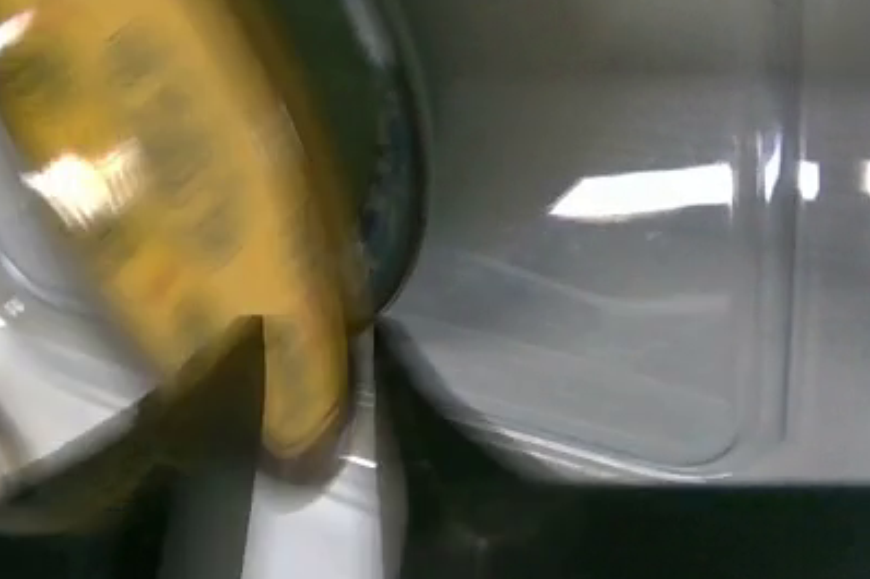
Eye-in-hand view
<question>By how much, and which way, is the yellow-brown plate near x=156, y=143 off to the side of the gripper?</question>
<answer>Seen from the wrist camera, the yellow-brown plate near x=156, y=143 is offset from the fingertips by 3.5 cm to the left.</answer>
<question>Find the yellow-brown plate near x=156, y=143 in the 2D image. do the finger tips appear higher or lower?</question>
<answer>In the 2D image, the finger tips appear lower than the yellow-brown plate near x=156, y=143.</answer>
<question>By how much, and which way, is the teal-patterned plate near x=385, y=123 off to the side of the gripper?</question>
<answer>Seen from the wrist camera, the teal-patterned plate near x=385, y=123 is offset from the fingertips by 1.3 cm to the right.</answer>
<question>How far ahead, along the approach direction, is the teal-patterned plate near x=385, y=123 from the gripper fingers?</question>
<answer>Measured along the approach axis, the fingertips are short of the teal-patterned plate near x=385, y=123 by 4.2 cm.</answer>
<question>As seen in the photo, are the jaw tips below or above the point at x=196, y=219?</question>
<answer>In the photo, the jaw tips are below the point at x=196, y=219.</answer>
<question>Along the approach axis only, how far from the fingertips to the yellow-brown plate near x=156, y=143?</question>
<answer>The along-axis distance from the fingertips to the yellow-brown plate near x=156, y=143 works out to 4.9 cm.</answer>
